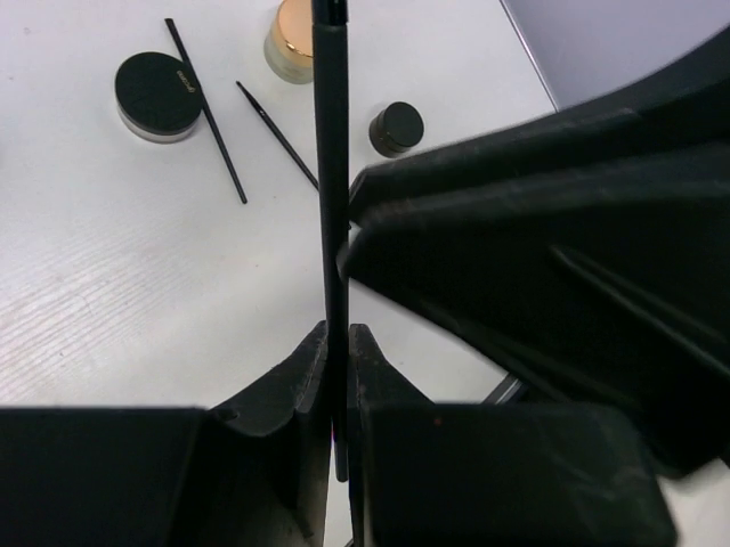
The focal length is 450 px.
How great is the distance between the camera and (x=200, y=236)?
35.7 cm

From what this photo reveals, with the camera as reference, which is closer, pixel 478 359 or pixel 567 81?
pixel 478 359

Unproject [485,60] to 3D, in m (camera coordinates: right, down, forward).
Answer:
(0.145, -0.256, 0.514)

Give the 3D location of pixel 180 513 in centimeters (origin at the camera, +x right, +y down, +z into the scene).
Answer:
(-1.6, 2.1, 3.9)

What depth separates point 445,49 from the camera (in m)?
0.489

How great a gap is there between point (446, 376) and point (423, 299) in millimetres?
378

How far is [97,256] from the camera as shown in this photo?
32.4 centimetres

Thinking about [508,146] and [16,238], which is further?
[16,238]

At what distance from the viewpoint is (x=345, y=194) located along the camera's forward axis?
0.087m

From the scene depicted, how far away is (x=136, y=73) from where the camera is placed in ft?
1.058

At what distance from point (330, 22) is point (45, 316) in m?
0.329

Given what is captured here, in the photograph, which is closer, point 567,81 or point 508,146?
point 508,146

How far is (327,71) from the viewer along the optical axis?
0.069 meters

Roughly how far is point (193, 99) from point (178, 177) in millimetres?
61

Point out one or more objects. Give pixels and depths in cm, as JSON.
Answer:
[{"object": "longer black stick", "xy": [205, 108], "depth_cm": 36.5}, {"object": "white table", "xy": [91, 262], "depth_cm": 32.2}, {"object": "shorter black stick", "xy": [277, 135], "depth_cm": 39.1}]

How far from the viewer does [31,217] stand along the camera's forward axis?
30.8cm

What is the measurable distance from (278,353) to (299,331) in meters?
0.026

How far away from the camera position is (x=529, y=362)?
0.295ft
